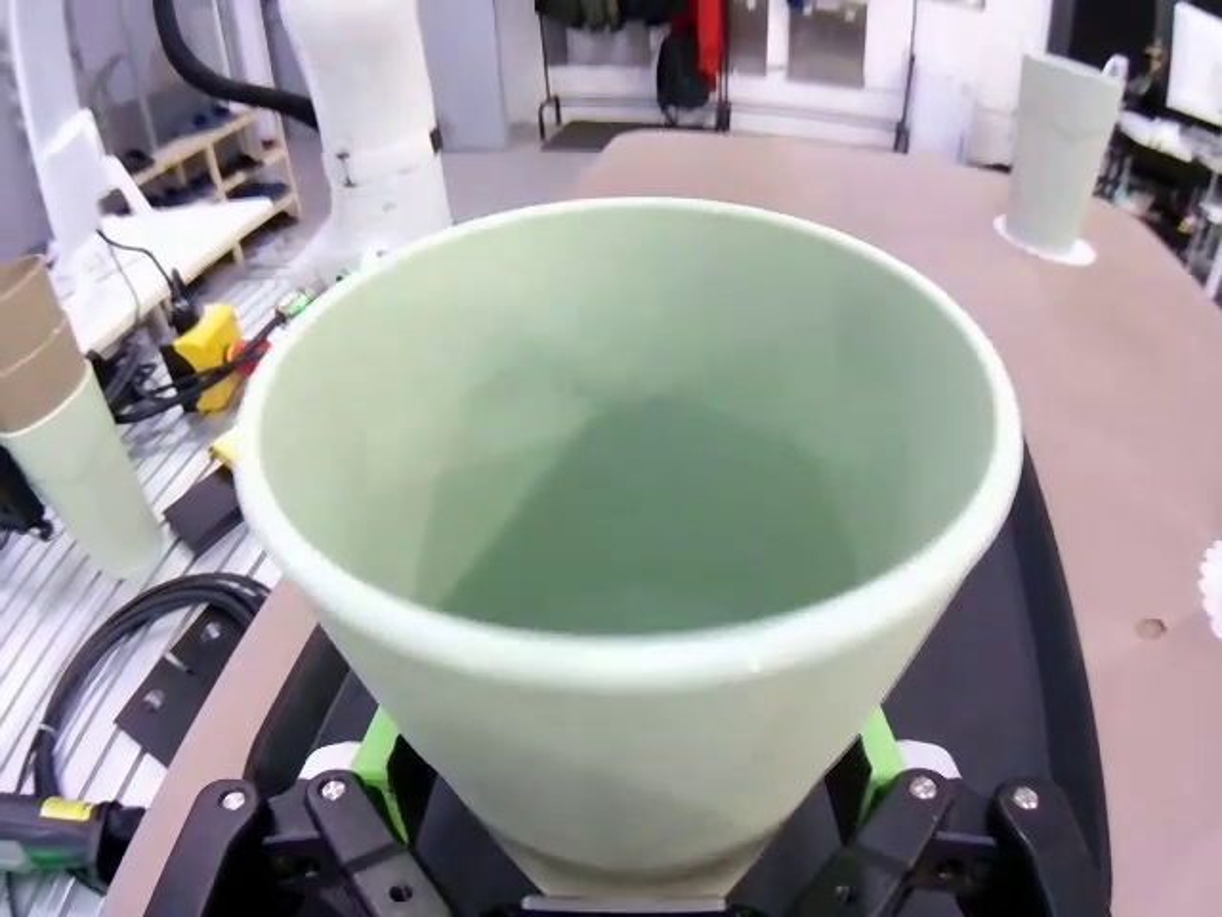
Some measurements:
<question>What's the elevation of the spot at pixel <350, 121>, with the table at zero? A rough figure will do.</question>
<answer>0.08 meters</answer>
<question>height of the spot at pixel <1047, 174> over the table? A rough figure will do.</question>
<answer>0.07 meters</answer>
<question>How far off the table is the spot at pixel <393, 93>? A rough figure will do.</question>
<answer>0.10 meters</answer>
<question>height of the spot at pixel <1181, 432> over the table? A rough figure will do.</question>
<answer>0.00 meters</answer>
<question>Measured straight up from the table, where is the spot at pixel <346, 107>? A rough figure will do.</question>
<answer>0.10 meters</answer>
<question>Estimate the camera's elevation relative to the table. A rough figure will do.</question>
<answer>0.20 meters</answer>
